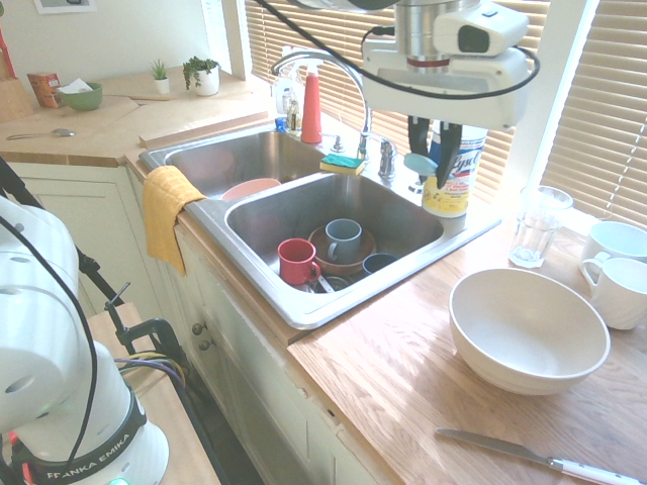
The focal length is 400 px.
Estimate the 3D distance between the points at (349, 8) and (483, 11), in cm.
13.1
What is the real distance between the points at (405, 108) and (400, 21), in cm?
10.5
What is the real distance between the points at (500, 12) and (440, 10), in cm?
5.7
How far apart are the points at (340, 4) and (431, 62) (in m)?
0.119
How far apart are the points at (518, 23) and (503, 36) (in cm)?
2.6
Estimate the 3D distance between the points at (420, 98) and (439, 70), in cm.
4.0
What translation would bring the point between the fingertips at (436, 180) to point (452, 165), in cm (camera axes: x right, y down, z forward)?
1.2, -1.5, -2.9
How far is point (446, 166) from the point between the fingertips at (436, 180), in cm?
4.0
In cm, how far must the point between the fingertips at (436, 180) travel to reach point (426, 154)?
4.3
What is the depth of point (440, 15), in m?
0.371
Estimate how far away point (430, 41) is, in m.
0.388
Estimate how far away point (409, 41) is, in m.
0.400
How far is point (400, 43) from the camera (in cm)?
41.4
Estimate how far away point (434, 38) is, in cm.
38.5
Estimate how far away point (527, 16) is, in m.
0.372
